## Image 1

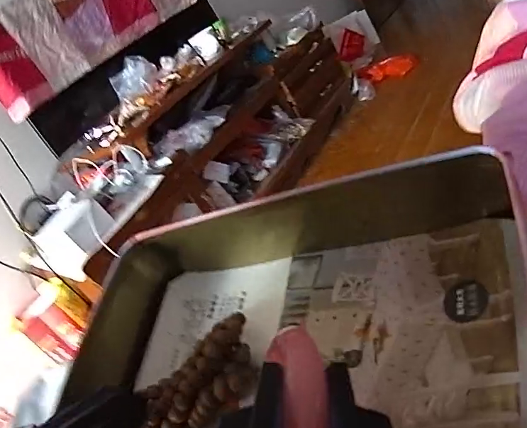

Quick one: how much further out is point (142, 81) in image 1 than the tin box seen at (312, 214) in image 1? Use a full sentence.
Point (142, 81) in image 1 is more remote from the camera than the tin box seen at (312, 214) in image 1 by 3.6 ft.
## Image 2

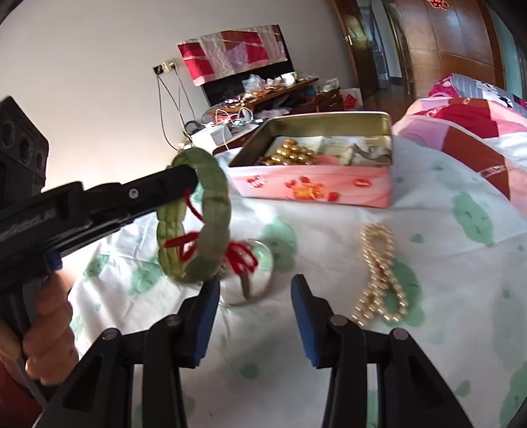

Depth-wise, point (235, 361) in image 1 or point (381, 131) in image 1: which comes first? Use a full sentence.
Of the two, point (235, 361) in image 1 and point (381, 131) in image 1, the one nearest the camera is point (235, 361) in image 1.
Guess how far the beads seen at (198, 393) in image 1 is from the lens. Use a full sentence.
The photo places the beads seen at (198, 393) in image 1 at a depth of 0.6 ft.
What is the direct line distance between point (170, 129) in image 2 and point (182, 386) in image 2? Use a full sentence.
Measured in 3D, the distance from point (170, 129) in image 2 to point (182, 386) in image 2 is 5.2 ft.
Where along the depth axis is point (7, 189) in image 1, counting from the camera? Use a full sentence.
The photo places point (7, 189) in image 1 at a depth of 4.2 ft.
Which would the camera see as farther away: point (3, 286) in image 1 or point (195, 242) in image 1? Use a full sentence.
Of point (3, 286) in image 1 and point (195, 242) in image 1, the more distant from the viewpoint is point (3, 286) in image 1.
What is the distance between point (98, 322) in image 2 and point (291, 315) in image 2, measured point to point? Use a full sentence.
The estimated distance from point (291, 315) in image 2 to point (98, 322) in image 2 is 0.7 ft.
